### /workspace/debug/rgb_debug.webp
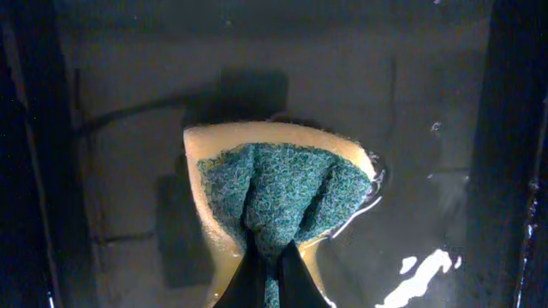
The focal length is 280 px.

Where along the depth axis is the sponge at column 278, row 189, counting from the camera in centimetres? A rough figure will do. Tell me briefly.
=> The sponge at column 278, row 189 sits about 9 cm away.
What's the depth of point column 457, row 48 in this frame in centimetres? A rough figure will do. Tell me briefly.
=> I'd say 10 cm.
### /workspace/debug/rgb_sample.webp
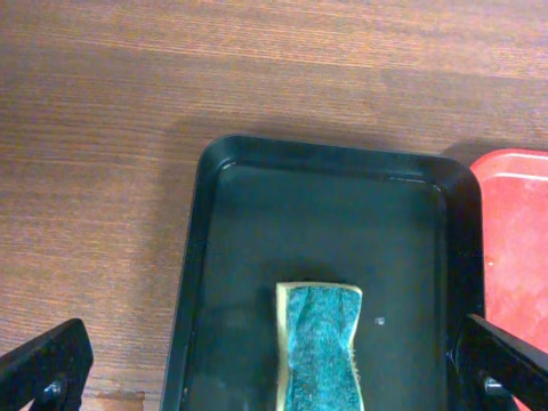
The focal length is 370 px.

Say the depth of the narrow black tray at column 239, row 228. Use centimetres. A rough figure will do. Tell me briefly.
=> Somewhere near 27 cm.
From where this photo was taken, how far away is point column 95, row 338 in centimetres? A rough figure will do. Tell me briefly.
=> Depth: 26 cm.
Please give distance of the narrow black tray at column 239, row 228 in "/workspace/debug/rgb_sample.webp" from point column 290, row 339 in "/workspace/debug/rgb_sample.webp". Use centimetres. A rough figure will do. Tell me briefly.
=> About 9 cm apart.
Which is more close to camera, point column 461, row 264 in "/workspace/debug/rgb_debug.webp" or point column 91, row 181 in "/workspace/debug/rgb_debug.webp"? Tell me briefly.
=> Point column 91, row 181 in "/workspace/debug/rgb_debug.webp" is nearer.
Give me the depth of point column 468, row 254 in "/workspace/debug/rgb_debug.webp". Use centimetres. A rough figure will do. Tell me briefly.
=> About 11 cm from the camera.
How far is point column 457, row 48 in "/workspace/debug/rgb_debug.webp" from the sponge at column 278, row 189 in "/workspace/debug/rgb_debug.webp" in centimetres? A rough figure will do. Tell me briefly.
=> ~8 cm
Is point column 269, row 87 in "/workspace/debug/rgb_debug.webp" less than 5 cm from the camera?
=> No.
